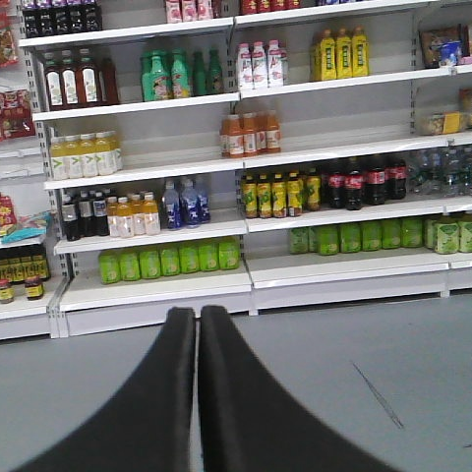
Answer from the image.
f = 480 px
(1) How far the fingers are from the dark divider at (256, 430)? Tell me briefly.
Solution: Right now, the dark divider at (256, 430) is 5 centimetres from the gripper tips.
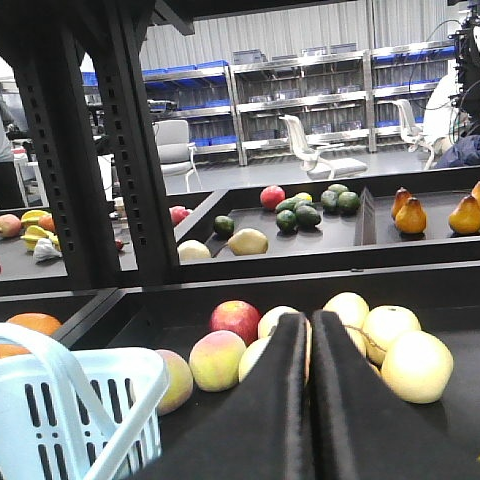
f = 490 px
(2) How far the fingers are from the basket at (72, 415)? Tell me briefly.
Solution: Right now, the basket at (72, 415) is 27 centimetres from the gripper tips.
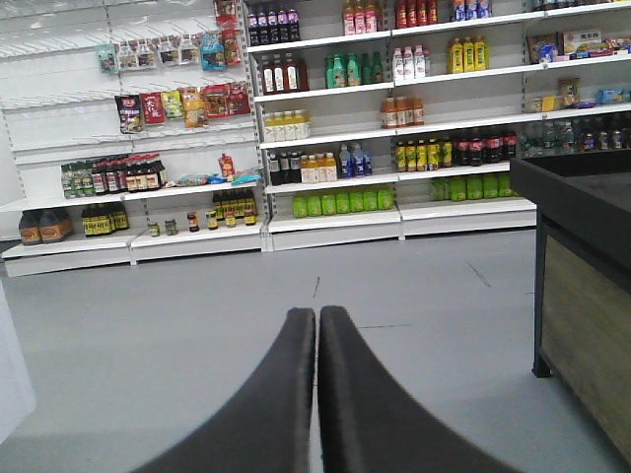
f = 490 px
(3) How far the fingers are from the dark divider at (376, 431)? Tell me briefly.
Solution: Right now, the dark divider at (376, 431) is 5 centimetres from the gripper tips.
